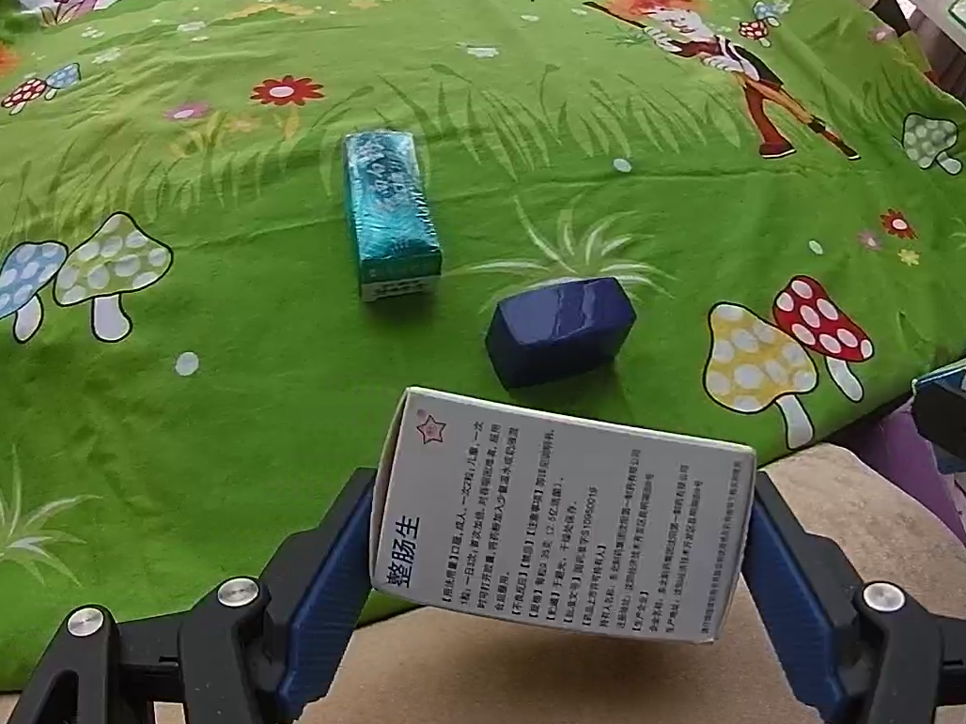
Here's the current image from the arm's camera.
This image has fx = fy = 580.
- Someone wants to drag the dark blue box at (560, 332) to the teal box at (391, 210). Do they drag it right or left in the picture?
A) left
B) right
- A)
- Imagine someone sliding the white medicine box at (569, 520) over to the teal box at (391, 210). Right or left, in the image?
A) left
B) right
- A)
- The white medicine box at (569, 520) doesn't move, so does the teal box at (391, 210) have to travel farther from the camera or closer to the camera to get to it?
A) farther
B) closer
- B)
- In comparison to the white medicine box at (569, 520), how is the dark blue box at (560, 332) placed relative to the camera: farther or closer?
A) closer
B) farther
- B)
